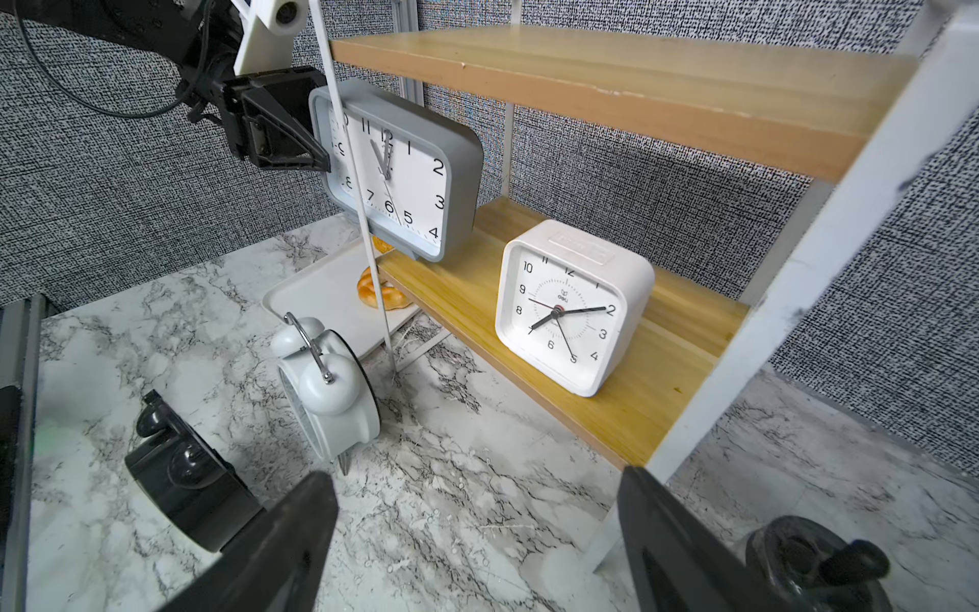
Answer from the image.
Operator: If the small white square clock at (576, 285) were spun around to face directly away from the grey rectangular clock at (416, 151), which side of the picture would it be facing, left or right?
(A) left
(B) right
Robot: B
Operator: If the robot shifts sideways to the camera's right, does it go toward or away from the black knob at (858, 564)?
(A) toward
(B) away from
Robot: A
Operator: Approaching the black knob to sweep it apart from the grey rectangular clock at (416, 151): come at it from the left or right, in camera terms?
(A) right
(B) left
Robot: B
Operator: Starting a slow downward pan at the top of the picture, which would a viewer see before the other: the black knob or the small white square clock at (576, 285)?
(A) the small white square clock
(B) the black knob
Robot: A
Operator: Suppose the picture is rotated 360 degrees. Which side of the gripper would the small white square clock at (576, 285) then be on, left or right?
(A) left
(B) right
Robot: B
